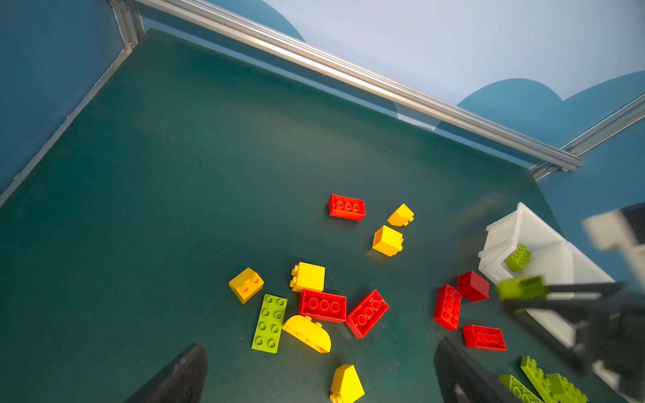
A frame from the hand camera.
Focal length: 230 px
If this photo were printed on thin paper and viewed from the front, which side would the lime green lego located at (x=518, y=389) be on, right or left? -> right
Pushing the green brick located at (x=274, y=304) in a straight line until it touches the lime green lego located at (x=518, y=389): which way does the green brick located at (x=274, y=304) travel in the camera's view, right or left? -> right
